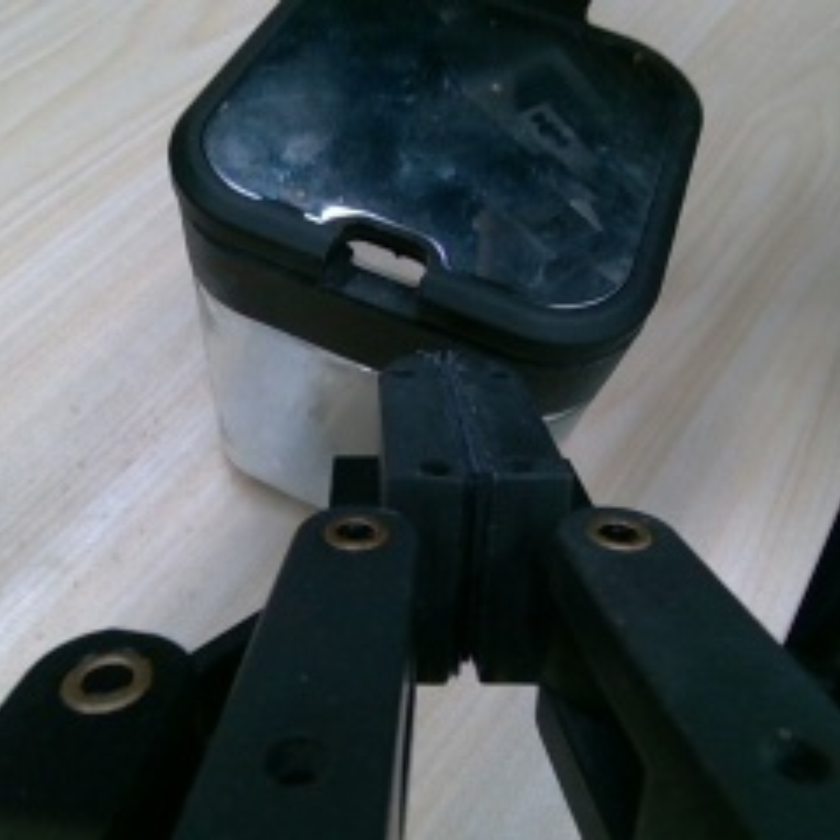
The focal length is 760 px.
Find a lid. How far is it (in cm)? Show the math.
Pixel: (460, 131)
Edges: (213, 82), (671, 227)
Size in pixels = √((671 − 213)² + (227 − 82)²) = 480 px
True size ≈ 7.1 cm
Distance from the camera = focal length × true size ÷ size in pixels = 760 × 7.1 ÷ 480 = 11.2 cm
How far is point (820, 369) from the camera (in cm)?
21.8
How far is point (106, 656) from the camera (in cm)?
6.3
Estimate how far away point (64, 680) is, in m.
0.061
